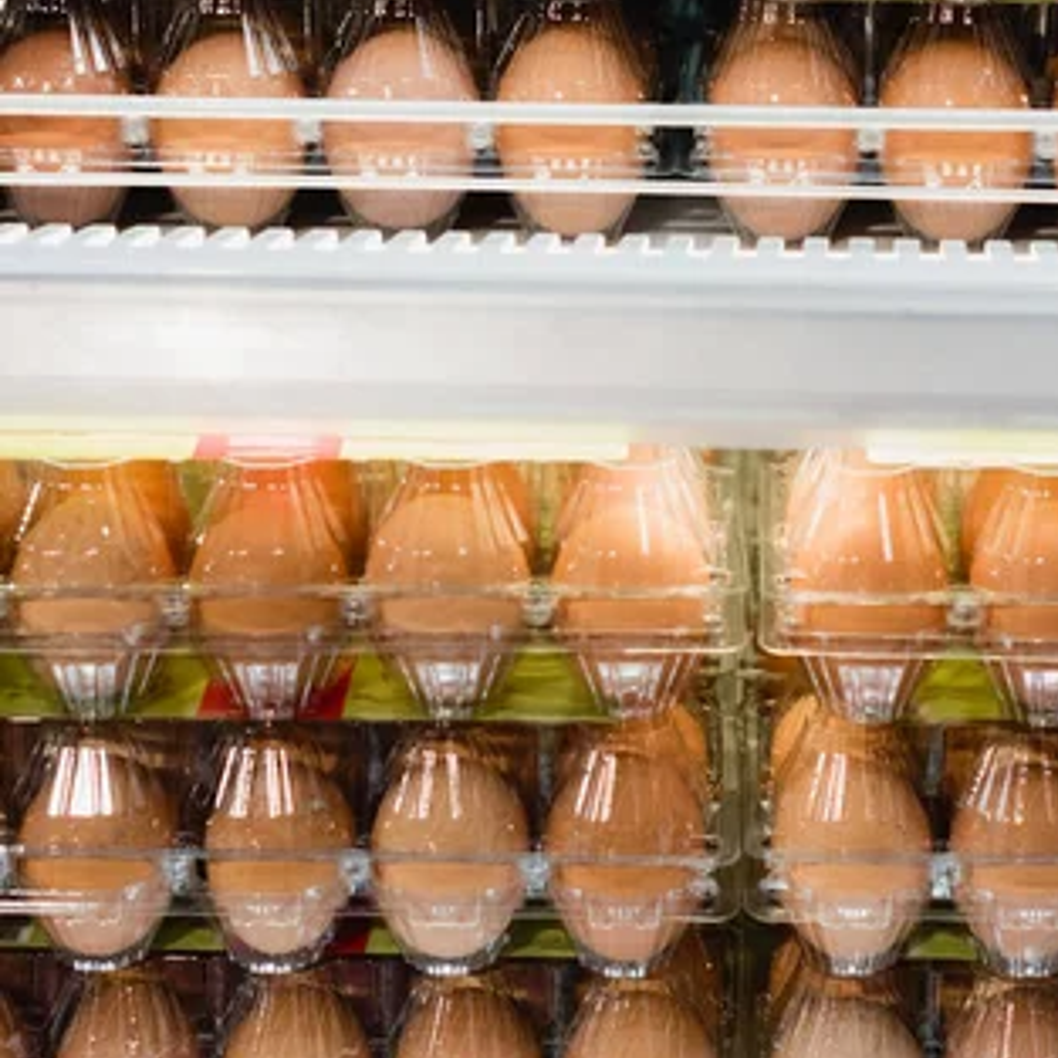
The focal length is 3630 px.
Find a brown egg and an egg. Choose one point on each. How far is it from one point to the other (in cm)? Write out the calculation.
Brown egg: at (850, 853), depth ≈ 93.0 cm
Egg: at (1052, 589), depth ≈ 91.2 cm
Offset across the image ≈ 8.5 cm
Depth offset = 93.0 - 91.2 = 1.8 cm
Straight-line distance = √(offset across the image² + depth offset²) = √(8.5² + 1.8²) = 8.7 cm
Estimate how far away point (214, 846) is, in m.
0.94
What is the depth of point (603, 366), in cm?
85.2
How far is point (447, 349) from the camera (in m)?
0.85
